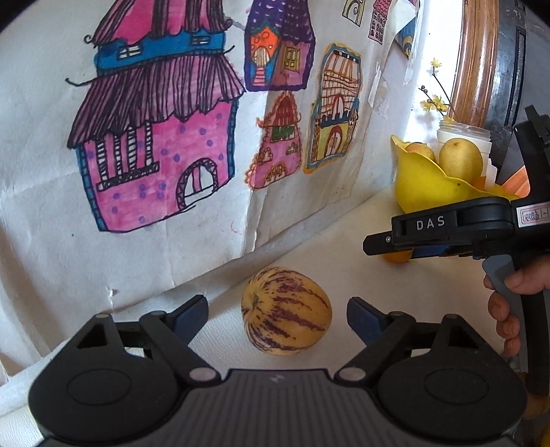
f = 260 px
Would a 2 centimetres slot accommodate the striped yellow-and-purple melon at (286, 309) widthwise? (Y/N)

N.

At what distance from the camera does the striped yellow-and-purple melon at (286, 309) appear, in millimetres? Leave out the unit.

124

